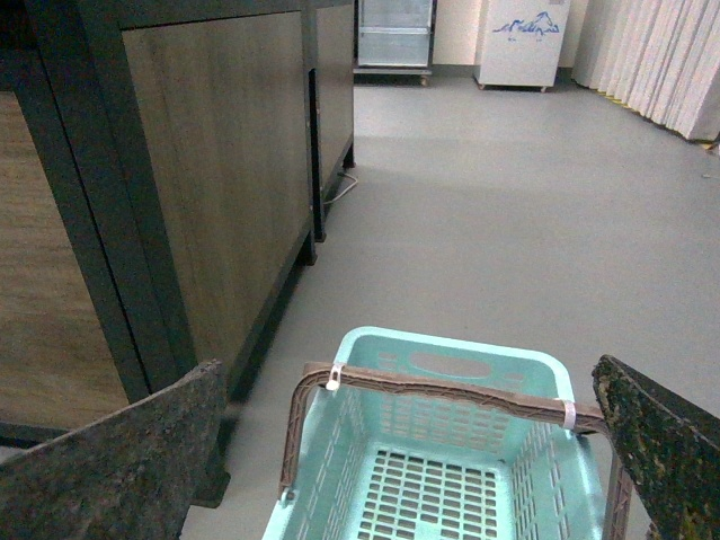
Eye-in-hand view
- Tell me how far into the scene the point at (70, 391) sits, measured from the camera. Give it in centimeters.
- It's roughly 51.8 cm from the lens.
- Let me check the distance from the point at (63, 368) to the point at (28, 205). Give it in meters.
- About 0.201 m apart.
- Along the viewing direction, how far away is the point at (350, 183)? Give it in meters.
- 1.662 m or so.
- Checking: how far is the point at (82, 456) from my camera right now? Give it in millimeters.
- 63 mm, roughly.
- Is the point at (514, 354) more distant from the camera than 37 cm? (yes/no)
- yes
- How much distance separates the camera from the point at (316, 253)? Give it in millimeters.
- It's roughly 1192 mm from the lens.
